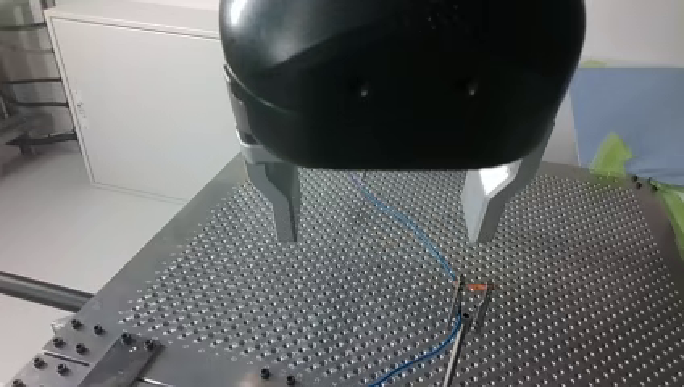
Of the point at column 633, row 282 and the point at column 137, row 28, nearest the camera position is the point at column 633, row 282.
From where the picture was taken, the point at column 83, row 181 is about 2.1 m away.
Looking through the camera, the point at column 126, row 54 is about 1.7 m away.
